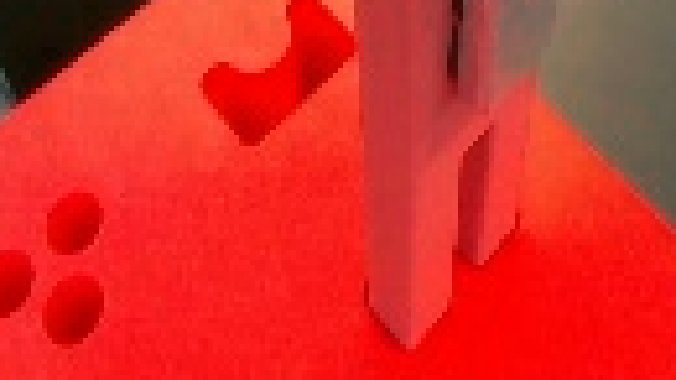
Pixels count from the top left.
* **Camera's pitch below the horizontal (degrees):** 55
